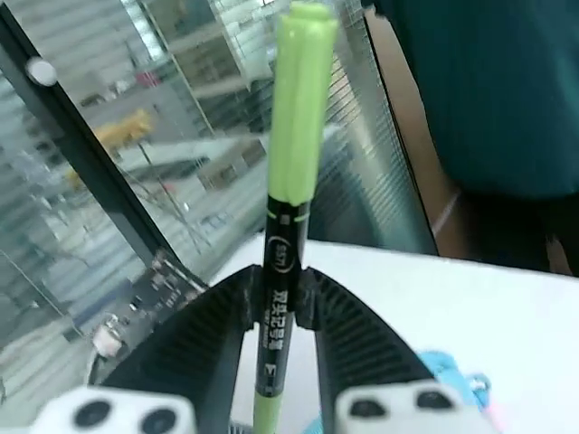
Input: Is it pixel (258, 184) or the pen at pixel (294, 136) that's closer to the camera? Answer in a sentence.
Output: Weighing pixel (258, 184) against the pen at pixel (294, 136) for camera distance, the nearer is the pen at pixel (294, 136).
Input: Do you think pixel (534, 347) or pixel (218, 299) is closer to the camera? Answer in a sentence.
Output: Pixel (534, 347) and pixel (218, 299) differ in depth, and the closer of them is pixel (218, 299).
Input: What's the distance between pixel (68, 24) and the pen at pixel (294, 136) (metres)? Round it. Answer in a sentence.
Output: The estimated distance from the pen at pixel (294, 136) to pixel (68, 24) is 0.72 m.
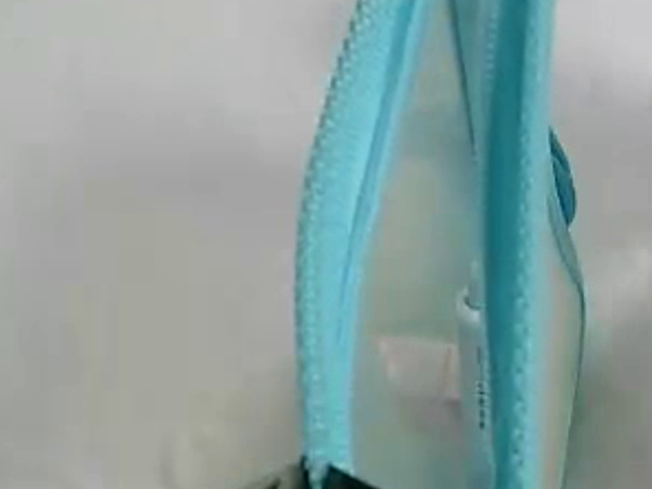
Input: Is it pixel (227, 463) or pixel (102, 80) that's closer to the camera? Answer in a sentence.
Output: Weighing pixel (227, 463) against pixel (102, 80) for camera distance, the nearer is pixel (227, 463).
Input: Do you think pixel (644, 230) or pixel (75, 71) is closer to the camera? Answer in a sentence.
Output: Pixel (644, 230) and pixel (75, 71) differ in depth, and the closer of them is pixel (644, 230).
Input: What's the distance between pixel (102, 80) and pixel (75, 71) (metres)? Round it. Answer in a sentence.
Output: The estimated distance from pixel (75, 71) to pixel (102, 80) is 0.01 m.
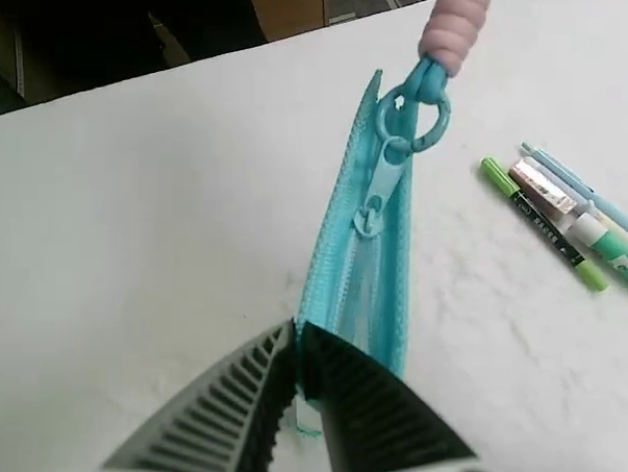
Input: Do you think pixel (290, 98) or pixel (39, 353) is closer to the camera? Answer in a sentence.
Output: Pixel (290, 98) and pixel (39, 353) differ in depth, and the closer of them is pixel (39, 353).
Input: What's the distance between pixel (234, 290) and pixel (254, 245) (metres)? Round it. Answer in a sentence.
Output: The estimated distance from pixel (254, 245) to pixel (234, 290) is 0.04 m.
